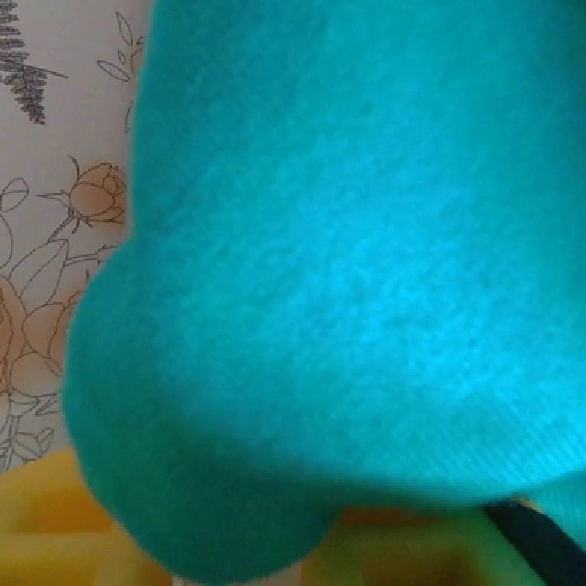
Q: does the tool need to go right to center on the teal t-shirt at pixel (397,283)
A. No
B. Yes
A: B
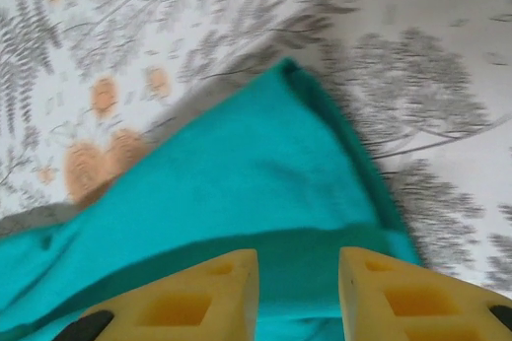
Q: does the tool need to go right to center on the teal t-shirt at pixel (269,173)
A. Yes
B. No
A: B
